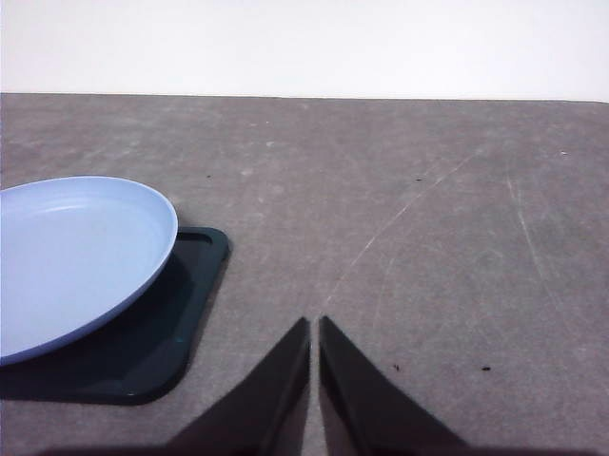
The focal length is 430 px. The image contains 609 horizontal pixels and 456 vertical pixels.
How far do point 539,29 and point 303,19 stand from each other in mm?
349

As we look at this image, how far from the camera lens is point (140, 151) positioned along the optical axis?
0.516 meters

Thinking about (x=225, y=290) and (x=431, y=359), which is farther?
(x=225, y=290)

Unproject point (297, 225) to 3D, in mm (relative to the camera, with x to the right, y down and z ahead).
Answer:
(-14, -1, 385)

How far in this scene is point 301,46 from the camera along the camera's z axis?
0.664m

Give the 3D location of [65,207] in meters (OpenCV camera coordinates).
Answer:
(-0.211, -0.017, 0.370)

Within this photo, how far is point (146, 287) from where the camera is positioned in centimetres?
27.2

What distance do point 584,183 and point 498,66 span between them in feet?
0.961

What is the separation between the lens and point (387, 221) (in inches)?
15.38

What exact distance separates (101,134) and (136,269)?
32.1 centimetres

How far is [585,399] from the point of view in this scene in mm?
239

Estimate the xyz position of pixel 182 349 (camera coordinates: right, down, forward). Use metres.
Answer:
(-0.078, 0.073, 0.257)

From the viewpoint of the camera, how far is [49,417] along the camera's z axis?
0.227 metres

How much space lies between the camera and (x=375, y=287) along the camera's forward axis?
31.6 centimetres

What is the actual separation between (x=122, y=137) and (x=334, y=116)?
290 millimetres

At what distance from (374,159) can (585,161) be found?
24.6cm

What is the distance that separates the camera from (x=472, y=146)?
537 mm

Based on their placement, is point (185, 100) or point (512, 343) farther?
point (185, 100)

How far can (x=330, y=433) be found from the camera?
9.3 cm

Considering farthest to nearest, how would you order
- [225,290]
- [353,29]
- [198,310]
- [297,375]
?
[353,29], [225,290], [198,310], [297,375]

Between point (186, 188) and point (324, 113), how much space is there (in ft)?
0.923

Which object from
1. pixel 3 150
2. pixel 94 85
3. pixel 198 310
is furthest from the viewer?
pixel 94 85

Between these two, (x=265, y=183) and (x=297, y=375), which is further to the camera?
(x=265, y=183)
